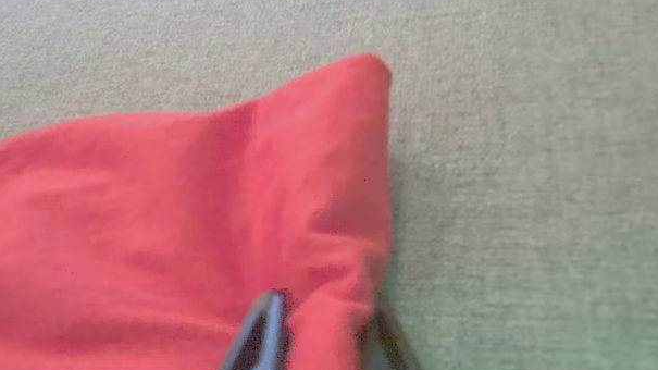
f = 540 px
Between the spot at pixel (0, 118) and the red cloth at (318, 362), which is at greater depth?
The spot at pixel (0, 118)

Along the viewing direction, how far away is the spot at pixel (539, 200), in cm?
11.0 cm

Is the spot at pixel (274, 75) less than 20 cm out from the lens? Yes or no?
Yes

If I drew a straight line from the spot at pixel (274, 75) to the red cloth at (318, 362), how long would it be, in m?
0.107 m

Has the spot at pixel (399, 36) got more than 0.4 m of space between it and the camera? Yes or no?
No

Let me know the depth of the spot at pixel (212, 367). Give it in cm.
8.6 cm

